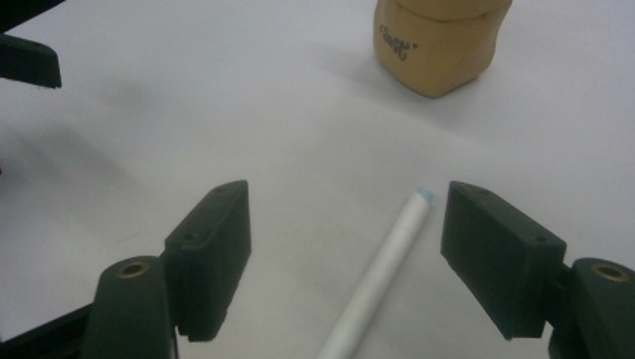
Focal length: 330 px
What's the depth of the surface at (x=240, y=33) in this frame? 29.8 centimeters.
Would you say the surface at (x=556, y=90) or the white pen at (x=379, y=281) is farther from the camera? The surface at (x=556, y=90).
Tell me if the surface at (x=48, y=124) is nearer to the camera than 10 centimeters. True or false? False.
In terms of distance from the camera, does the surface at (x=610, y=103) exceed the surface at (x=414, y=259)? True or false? True.
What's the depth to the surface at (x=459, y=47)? 19.2 centimeters.
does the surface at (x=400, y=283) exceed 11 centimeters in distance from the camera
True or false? True.
